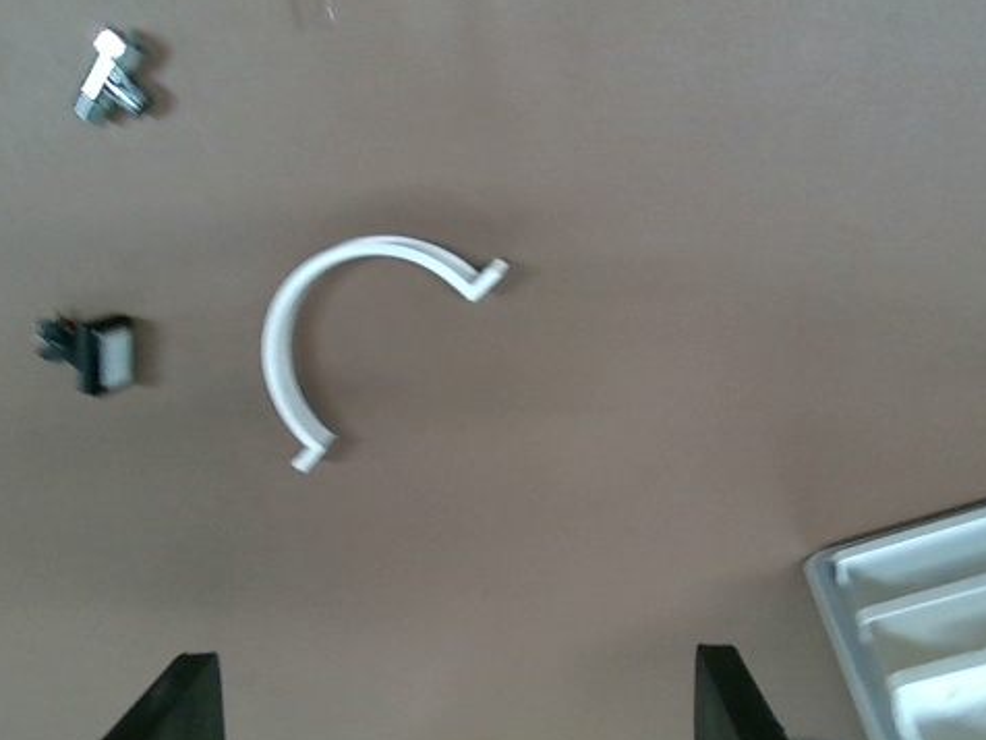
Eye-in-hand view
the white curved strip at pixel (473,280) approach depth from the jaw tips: 13.3 in.
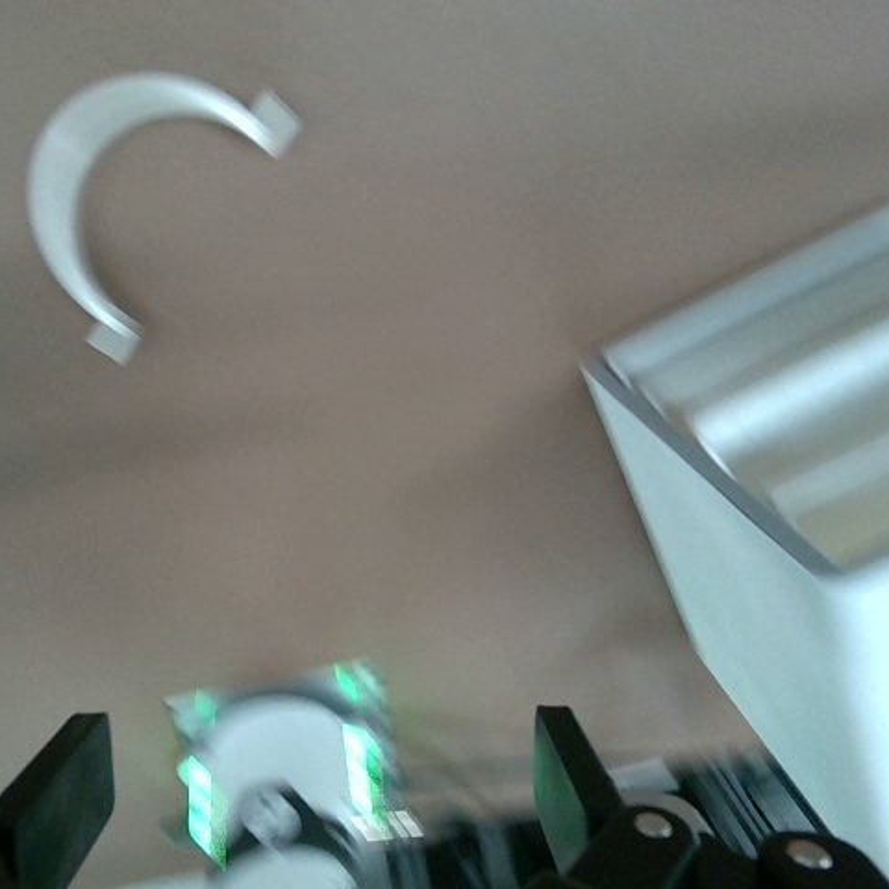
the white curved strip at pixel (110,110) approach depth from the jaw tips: 11.2 in.
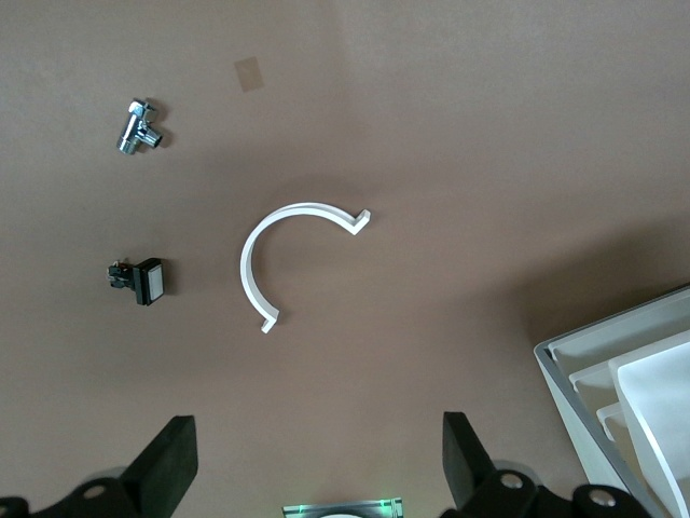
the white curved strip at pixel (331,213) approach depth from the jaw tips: 12.2 in.
